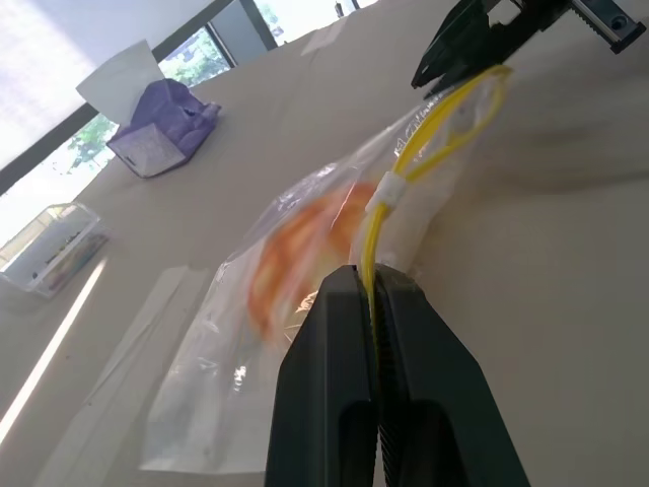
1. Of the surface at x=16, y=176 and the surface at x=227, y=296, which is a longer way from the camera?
The surface at x=16, y=176.
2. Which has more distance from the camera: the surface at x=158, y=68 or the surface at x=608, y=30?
The surface at x=158, y=68.
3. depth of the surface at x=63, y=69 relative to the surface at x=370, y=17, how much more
~239 mm.
